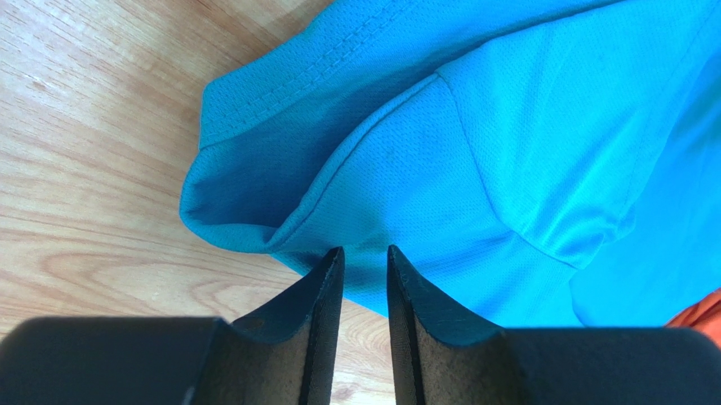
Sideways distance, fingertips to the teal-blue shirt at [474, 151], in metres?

Measured sideways from the fingers, the position of the teal-blue shirt at [474, 151] is 0.043 metres right.

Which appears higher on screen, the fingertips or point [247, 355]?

In the camera image, the fingertips appear higher than point [247, 355].

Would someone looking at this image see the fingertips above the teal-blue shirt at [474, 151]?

No.

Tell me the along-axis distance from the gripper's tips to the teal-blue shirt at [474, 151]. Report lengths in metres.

The remaining forward travel before the fingers are even with the teal-blue shirt at [474, 151] is 0.026 metres.

